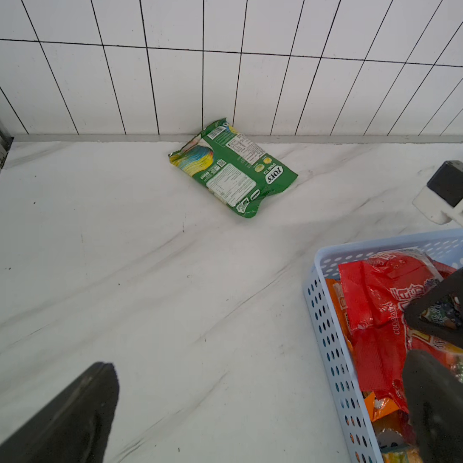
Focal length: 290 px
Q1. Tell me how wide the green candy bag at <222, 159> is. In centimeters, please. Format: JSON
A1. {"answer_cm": 16.0}

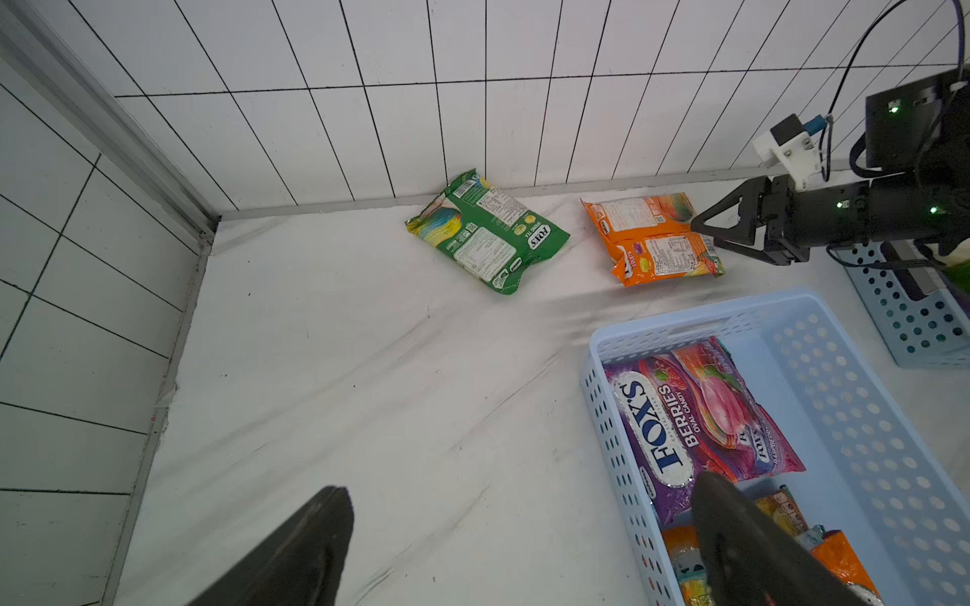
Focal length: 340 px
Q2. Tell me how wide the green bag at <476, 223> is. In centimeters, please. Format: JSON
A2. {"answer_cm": 15.8}

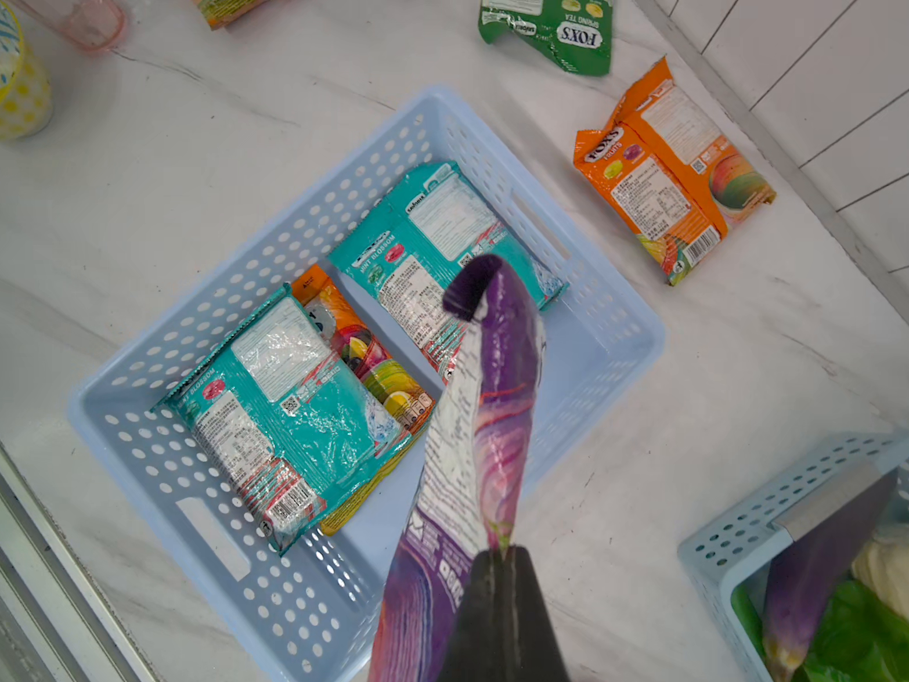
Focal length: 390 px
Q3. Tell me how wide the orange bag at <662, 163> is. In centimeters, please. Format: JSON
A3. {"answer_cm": 15.0}

